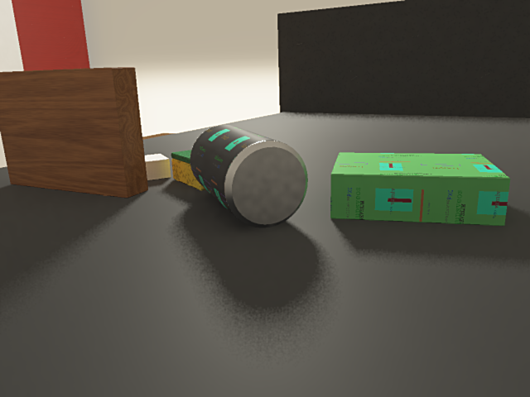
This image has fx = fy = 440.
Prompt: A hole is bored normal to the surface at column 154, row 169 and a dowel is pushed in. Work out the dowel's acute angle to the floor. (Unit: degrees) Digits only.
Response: 0

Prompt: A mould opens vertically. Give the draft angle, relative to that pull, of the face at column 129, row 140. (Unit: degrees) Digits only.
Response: 0

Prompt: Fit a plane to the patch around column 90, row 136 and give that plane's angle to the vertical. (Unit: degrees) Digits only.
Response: 0

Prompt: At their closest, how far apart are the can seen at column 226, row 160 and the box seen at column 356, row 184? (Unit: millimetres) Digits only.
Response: 18

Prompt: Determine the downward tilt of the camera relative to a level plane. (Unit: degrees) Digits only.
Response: 16

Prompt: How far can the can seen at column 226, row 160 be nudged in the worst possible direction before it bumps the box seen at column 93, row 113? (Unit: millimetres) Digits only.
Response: 56

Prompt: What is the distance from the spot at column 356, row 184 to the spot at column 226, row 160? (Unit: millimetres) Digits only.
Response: 100

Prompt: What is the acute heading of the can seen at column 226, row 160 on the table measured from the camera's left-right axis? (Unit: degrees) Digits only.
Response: 68

